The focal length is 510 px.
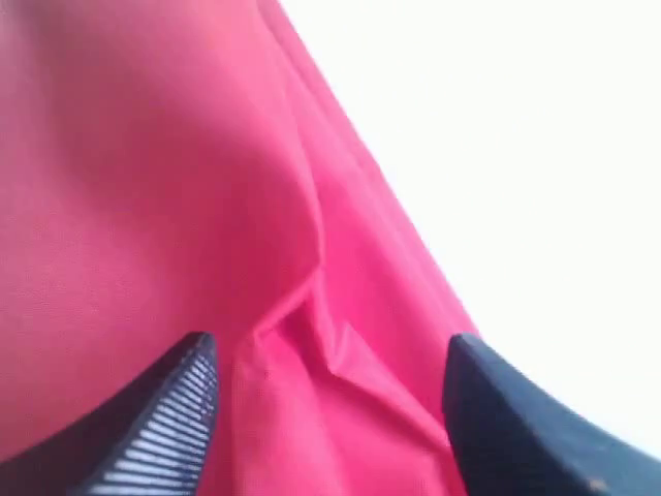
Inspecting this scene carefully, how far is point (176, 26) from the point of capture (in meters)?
0.174

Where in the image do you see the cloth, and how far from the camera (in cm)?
[156,155], 18.1 cm

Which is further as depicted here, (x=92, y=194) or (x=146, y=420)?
(x=92, y=194)

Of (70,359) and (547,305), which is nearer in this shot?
(70,359)

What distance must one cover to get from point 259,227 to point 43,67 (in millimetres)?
92

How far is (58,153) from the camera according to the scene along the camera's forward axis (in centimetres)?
17.8

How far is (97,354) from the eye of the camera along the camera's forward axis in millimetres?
181

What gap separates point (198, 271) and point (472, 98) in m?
0.121

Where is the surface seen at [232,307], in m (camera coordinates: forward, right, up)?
(0.185, -0.035, -0.029)

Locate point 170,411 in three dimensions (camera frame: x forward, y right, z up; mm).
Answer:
(88, -27, -32)

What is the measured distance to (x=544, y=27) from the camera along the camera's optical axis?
0.195 metres

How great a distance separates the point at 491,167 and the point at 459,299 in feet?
0.170

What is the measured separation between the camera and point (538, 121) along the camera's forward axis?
197 millimetres

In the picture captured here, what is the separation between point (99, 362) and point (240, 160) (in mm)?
87

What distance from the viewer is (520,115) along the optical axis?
196 millimetres

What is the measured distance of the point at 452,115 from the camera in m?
0.194

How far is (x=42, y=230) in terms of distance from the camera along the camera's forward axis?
17.9cm

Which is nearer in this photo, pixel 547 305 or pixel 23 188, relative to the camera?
pixel 23 188
